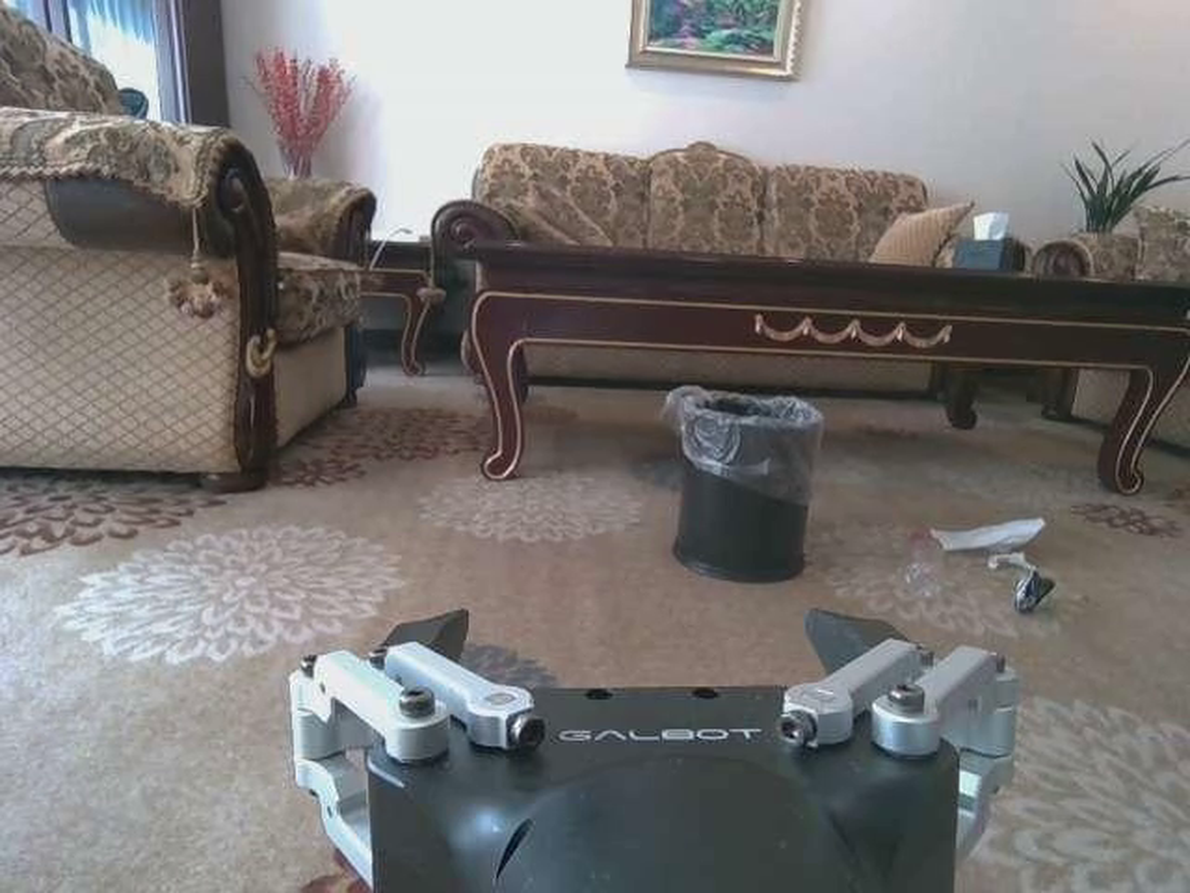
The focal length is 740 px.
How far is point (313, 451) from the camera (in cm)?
174.9
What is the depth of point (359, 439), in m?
1.869
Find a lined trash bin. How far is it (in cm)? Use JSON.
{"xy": [750, 447], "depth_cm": 111.4}
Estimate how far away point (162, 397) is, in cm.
133.8
